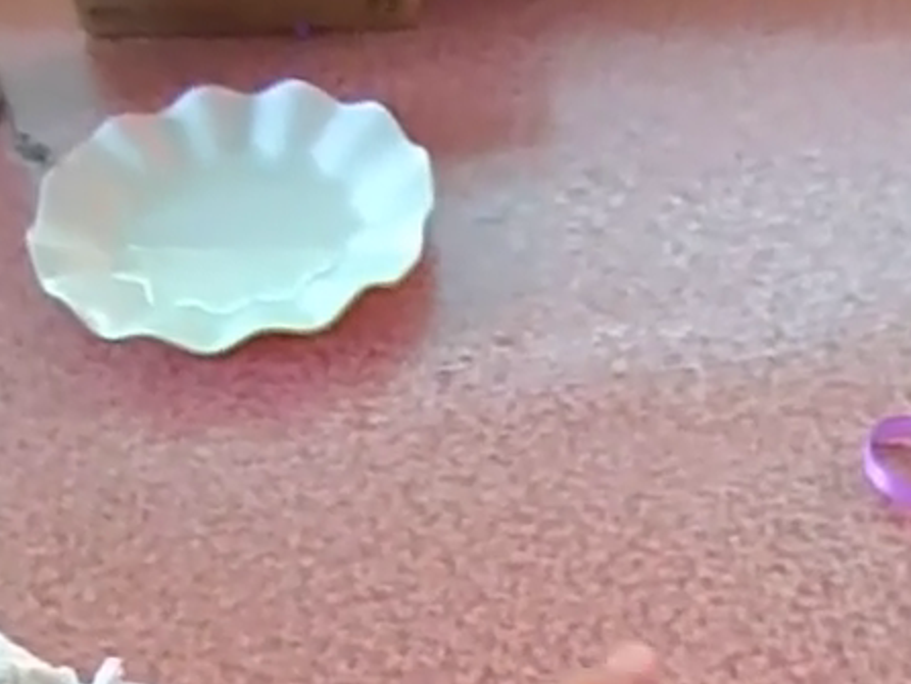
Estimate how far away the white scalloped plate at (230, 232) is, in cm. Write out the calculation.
Endpoints: (29, 259), (430, 172)
True size ≈ 19.5 cm
Size in the image = √((430 - 29)² + (259 - 172)²) = 410 px
Focal length ≈ 1310 px
Distance = focal length × true size / size in the image = 1310 × 19.5 / 410 = 62.3 cm
